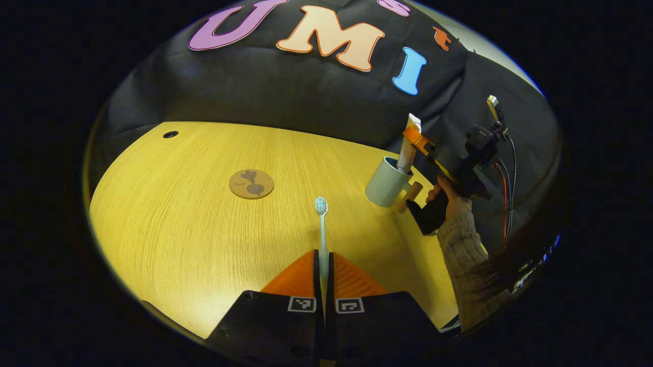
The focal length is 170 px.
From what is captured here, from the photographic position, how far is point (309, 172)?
0.373 meters

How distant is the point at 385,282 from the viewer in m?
0.193

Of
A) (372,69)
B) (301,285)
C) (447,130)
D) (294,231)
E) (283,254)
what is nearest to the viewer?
(301,285)

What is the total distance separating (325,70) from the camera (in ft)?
1.320

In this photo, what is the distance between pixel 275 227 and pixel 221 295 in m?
0.136

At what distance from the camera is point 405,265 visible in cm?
22.9

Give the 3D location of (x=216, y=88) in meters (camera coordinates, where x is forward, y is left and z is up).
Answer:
(0.338, 0.355, 0.368)

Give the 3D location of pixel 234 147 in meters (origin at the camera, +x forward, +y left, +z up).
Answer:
(0.361, 0.234, 0.121)

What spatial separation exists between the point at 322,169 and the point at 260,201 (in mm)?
191

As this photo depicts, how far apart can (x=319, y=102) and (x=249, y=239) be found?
52.2 cm

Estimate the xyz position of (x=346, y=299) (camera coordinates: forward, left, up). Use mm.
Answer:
(68, -11, -66)

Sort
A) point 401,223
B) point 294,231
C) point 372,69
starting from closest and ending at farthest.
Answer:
point 294,231, point 401,223, point 372,69

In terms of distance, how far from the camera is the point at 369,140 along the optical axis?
26.28 inches

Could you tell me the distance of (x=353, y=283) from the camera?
89 millimetres

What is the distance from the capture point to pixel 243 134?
0.434 meters

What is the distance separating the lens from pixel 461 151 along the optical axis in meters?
0.619

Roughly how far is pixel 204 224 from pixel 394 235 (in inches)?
12.62

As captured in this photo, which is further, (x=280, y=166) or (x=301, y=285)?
(x=280, y=166)

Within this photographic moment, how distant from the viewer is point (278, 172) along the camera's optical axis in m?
0.333

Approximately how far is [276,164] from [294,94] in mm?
308

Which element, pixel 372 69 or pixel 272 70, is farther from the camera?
pixel 372 69

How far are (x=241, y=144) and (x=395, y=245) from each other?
450 millimetres

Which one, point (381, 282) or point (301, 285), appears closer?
point (301, 285)
